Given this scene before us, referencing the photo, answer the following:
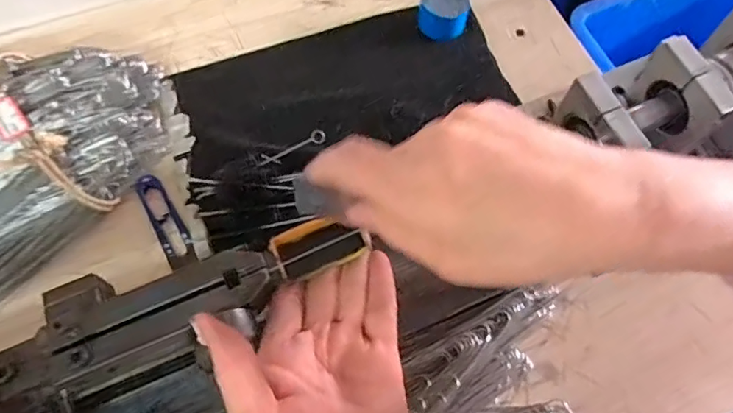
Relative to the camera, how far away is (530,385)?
1.415ft

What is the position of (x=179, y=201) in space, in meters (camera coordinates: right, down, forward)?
(-0.162, -0.005, 0.486)

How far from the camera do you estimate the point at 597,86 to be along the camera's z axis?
324mm

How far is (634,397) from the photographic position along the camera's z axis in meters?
0.43

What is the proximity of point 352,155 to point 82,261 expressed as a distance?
1.099 feet

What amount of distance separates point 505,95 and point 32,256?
445 mm

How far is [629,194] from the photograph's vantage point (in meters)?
0.20

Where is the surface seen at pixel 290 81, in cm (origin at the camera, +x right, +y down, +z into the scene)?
(-7.4, -12.4, 53.9)

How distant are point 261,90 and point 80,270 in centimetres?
22.5

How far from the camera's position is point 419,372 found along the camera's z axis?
0.42 meters

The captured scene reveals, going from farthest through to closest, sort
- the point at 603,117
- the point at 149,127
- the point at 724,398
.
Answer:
the point at 149,127
the point at 724,398
the point at 603,117

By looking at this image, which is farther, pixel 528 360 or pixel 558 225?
pixel 528 360

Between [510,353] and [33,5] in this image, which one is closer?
[510,353]

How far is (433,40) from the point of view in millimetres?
545

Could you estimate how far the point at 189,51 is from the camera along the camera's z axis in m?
0.56

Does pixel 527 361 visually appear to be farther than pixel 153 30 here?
No

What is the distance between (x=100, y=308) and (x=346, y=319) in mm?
129

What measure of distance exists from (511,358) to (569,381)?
5.1 cm

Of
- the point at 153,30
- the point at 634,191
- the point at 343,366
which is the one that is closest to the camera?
the point at 634,191

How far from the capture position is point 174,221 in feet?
1.58

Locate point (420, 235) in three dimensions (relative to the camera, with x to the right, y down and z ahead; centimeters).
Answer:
(2.3, 1.2, 22.3)

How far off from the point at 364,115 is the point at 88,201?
25.0 cm

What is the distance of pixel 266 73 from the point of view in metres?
0.54
